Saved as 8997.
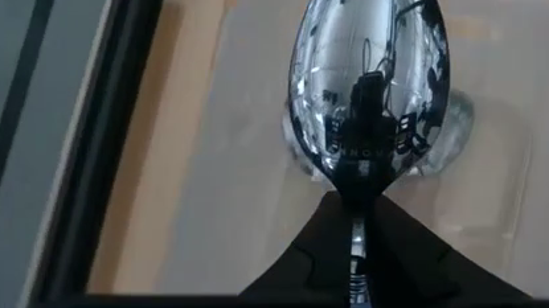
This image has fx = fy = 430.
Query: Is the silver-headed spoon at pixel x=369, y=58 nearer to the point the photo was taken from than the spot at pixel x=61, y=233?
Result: Yes.
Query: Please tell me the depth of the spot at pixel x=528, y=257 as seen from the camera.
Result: 18.4 centimeters.
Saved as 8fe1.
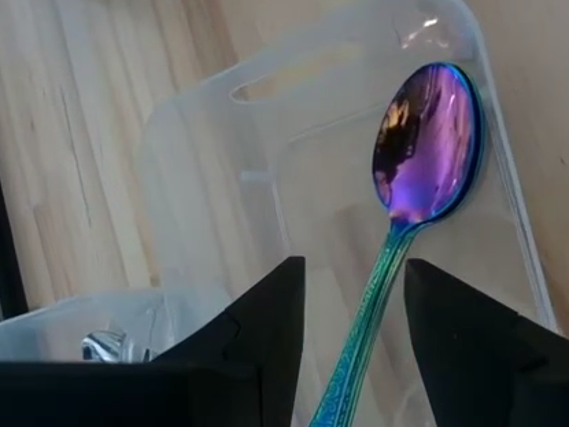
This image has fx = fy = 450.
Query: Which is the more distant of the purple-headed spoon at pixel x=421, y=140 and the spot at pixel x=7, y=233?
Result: The spot at pixel x=7, y=233.
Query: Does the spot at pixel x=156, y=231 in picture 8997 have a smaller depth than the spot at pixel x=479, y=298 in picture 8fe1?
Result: No.
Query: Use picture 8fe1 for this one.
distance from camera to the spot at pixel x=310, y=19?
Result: 23.3 centimeters.
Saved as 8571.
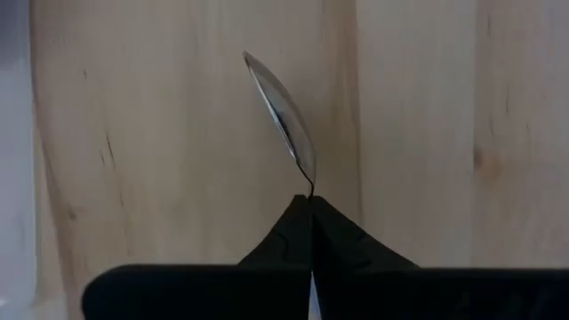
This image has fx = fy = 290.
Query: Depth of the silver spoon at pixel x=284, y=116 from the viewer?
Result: 11.0 centimeters.
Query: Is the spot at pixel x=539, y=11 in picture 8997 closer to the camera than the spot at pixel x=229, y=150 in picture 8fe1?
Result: Yes.
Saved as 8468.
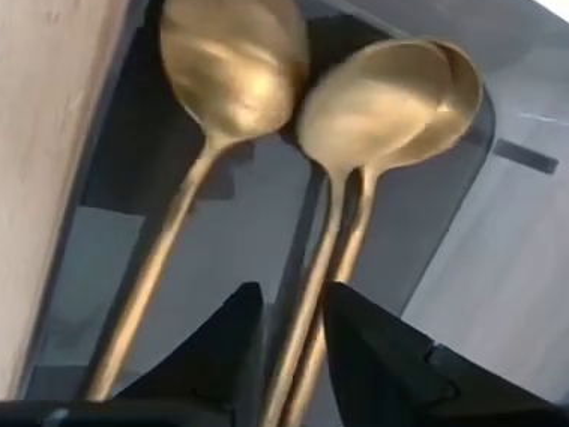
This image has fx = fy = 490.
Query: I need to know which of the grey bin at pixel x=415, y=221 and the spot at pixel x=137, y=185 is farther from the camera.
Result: The grey bin at pixel x=415, y=221.
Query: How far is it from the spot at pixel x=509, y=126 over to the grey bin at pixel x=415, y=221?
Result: 4.7 centimeters.
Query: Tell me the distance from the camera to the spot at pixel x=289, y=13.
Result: 11.5 centimeters.
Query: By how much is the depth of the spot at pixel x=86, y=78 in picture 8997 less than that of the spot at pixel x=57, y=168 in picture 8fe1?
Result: 10.6 centimeters.
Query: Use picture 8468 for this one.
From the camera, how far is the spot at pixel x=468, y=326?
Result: 21.4 centimeters.
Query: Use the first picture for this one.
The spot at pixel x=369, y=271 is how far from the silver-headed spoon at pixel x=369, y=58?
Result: 4.6 centimeters.
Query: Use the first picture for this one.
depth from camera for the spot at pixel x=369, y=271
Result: 9.3 centimeters.
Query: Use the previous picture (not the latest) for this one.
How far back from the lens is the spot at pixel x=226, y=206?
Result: 12.1 centimeters.
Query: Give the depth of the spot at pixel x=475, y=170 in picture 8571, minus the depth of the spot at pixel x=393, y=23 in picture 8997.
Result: 2.8 centimeters.
